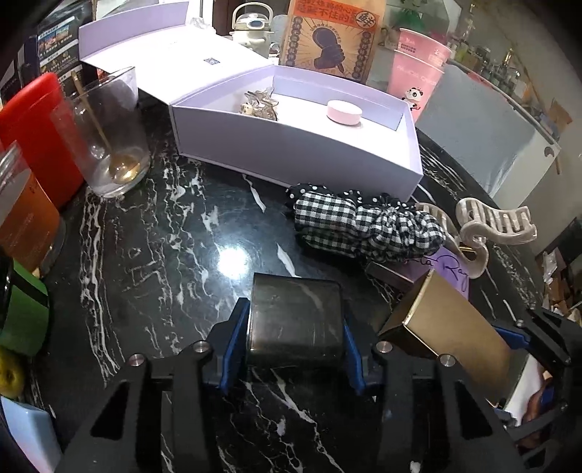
The estimated depth of the metal hair clip at pixel <260, 104> from the camera is 23 cm.
The open lilac box at pixel <301, 146> lies at roughly 15 cm from the camera.
Checking the dark glossy square case at pixel <296, 320> against the spoon at pixel <125, 169>, the farther from the camera turns out to be the spoon.
Comparing the pink round tin at pixel <344, 112> and the checked scrunchie at pixel <363, 226>, the smaller distance from the camera belongs to the checked scrunchie.
The camera sees the surface at <397, 175> at a depth of 14 cm.
The z-distance from the camera to the surface at <306, 365> is 9 cm.
